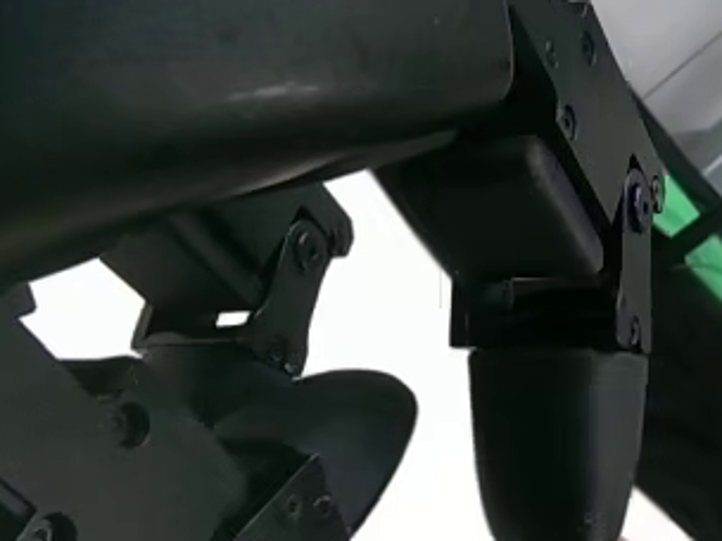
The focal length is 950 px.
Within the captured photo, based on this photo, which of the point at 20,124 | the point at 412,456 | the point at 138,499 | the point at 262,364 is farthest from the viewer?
the point at 412,456

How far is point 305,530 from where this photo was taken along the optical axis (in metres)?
0.11

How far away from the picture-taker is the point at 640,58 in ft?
7.04

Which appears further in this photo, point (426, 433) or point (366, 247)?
point (366, 247)

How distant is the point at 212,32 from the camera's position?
0.07 meters

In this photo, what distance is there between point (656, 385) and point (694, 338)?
0.210ft

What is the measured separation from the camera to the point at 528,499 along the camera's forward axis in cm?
12.7

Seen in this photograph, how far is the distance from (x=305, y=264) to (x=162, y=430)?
0.197 ft

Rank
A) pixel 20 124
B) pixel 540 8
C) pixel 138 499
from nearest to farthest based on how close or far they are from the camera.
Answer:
pixel 20 124 < pixel 138 499 < pixel 540 8

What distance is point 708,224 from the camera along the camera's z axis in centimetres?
91.6

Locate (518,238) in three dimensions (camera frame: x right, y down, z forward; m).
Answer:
(0.021, -0.004, 0.126)

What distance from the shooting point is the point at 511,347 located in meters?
0.13

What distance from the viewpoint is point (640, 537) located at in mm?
568

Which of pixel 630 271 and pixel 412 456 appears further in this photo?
pixel 412 456

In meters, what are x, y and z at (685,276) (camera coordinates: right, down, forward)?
(0.323, 0.005, 0.909)

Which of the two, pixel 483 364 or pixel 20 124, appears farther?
pixel 483 364

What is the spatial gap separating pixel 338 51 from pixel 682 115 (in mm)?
2129

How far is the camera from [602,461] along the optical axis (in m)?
0.12

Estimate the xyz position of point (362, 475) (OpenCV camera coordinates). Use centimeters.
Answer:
(0.0, 2.7, 12.6)

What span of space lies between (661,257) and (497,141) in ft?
2.77

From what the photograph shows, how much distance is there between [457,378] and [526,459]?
1.290 feet

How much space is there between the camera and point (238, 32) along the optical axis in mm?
74
